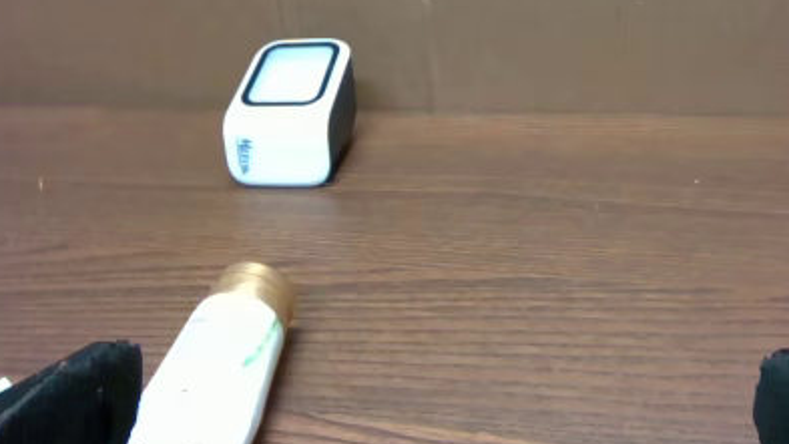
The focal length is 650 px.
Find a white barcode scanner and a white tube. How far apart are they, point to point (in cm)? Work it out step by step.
White barcode scanner: at (290, 113), depth ≈ 52.3 cm
White tube: at (205, 392), depth ≈ 29.5 cm
Offset in the image plane ≈ 13.7 cm
Depth offset = 52.3 - 29.5 = 22.8 cm
Total distance = √(offset in the image plane² + depth offset²) = √(13.7² + 22.8²) = 26.6 cm
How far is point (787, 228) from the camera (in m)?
0.439
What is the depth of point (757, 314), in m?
0.366
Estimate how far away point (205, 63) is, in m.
0.712
